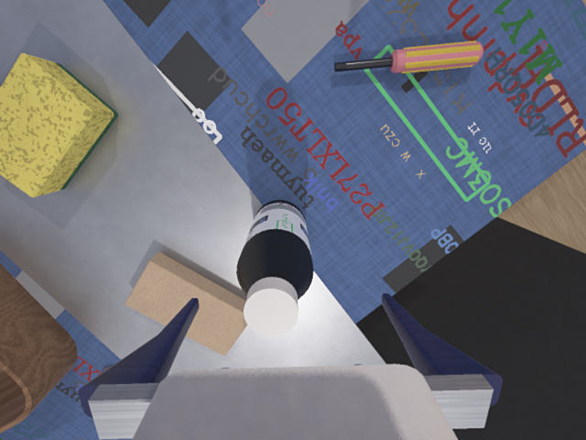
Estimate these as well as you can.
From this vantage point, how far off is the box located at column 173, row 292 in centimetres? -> 30.7
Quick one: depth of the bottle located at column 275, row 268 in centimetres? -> 17.9
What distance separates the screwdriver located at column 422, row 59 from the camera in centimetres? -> 25.2
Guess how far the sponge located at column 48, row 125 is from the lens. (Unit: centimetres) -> 24.3
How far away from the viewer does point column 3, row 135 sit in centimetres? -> 24.5
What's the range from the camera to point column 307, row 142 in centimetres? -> 28.9
